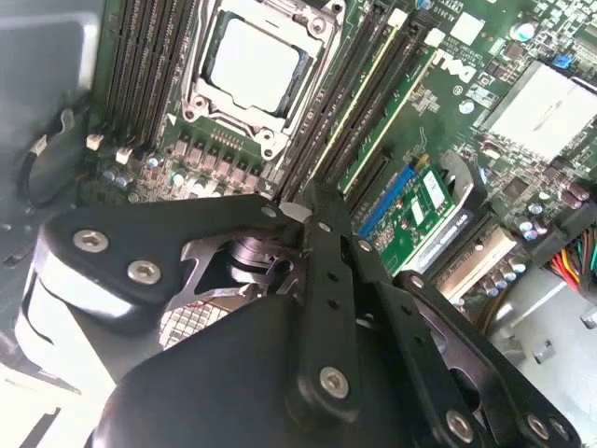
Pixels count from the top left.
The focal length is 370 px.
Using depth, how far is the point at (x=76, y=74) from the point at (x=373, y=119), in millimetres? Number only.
182
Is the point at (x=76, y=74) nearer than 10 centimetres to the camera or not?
No
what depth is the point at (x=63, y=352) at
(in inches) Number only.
2.9
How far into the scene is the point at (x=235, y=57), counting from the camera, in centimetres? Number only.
21.0
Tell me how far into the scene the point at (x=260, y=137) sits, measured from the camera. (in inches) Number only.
9.3
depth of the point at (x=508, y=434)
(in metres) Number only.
0.081
